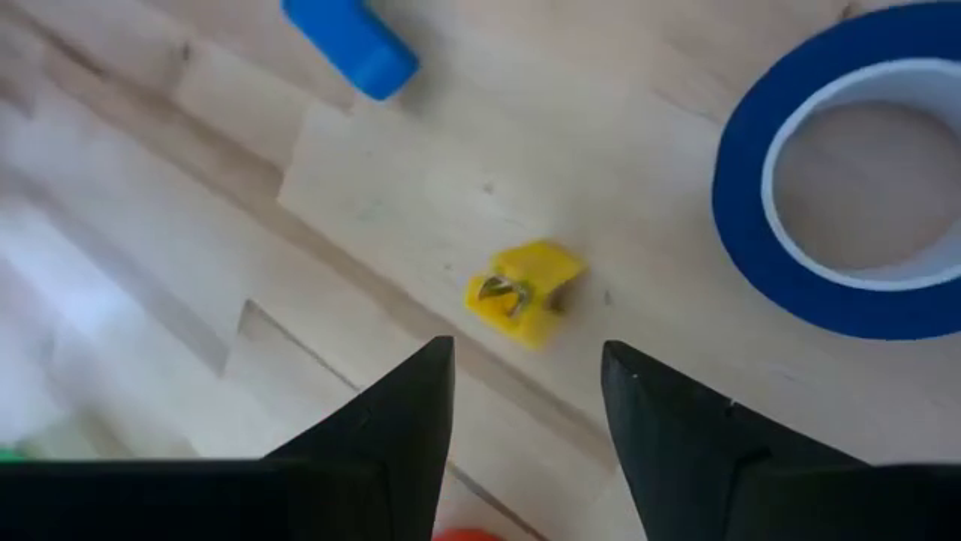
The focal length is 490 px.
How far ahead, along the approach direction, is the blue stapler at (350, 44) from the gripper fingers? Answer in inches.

Close to 2.1in.

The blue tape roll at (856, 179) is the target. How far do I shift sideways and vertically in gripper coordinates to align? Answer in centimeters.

Move 7.4cm right and 3.9cm up.

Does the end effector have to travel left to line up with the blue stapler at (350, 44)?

yes

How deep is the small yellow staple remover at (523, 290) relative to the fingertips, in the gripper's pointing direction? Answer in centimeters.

Around 1.2cm forward.

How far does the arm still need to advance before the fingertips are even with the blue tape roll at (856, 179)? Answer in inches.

It's 0.5in.

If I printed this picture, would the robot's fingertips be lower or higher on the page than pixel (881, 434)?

The robot's fingertips are higher in the picture.

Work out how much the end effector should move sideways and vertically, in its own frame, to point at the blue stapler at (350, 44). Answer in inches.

The gripper should go 1.9in left and 2.8in up.

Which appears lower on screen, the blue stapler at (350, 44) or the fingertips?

The fingertips are lower in the shot.

